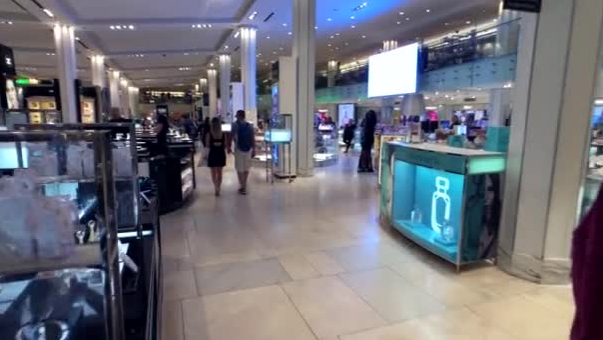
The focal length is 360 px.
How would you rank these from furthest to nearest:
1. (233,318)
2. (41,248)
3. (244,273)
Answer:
1. (244,273)
2. (233,318)
3. (41,248)

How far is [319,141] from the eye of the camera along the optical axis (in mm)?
12703

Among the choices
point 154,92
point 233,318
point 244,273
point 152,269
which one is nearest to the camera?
point 152,269

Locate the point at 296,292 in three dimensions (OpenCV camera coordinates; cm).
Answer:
(-5, 107, 310)

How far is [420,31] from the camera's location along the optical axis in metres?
16.9

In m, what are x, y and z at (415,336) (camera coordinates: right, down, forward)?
(0.80, 1.16, 2.49)

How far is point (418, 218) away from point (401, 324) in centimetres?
202

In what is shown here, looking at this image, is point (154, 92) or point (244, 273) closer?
point (244, 273)

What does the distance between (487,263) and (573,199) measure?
103 cm

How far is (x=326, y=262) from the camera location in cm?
373

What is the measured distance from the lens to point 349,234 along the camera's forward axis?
15.1 ft

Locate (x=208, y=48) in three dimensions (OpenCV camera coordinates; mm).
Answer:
(-4877, -6341, 18594)

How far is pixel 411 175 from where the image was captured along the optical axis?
4668 mm

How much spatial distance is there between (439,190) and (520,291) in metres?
1.32

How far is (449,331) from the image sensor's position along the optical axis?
2.54 m

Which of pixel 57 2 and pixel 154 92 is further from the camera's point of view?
pixel 154 92

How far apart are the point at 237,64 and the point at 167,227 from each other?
22934mm

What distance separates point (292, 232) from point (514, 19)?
11.9 ft

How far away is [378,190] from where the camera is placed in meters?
7.29

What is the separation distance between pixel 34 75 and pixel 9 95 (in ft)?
80.4

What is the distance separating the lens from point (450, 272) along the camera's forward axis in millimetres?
3516

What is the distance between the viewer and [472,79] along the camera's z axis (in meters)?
14.5

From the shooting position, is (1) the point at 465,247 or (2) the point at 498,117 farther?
(2) the point at 498,117
